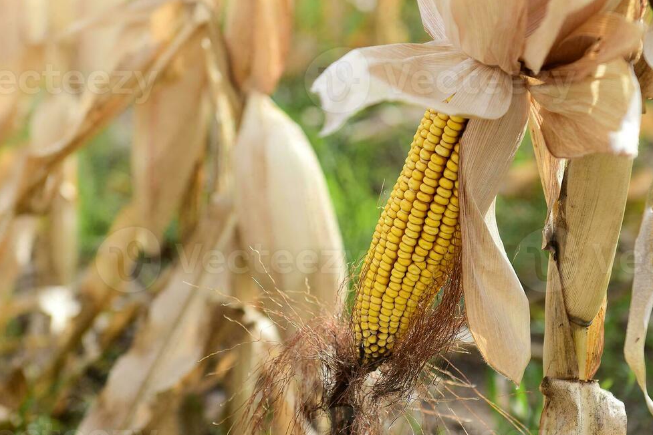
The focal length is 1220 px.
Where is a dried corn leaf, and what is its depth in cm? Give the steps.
Location: (486, 243)
Edges: (484, 119), (498, 371)
Span in the image = sqrt((498 - 484)**2 + (371 - 119)**2) = 252 px
Physical span ~ 14.8 cm
Distance = focal length * physical span / span in the image = 1220 * 14.8 / 252 = 71.7 cm
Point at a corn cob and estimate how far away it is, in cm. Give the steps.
Location: (411, 240)
Edges: (370, 363), (450, 115)
Span in the image = sqrt((450 - 370)**2 + (363 - 115)**2) = 261 px
Physical span ~ 15.6 cm
Distance = focal length * physical span / span in the image = 1220 * 15.6 / 261 = 72.9 cm
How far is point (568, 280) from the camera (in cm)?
72.4
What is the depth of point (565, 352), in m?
0.73
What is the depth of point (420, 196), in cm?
72.4
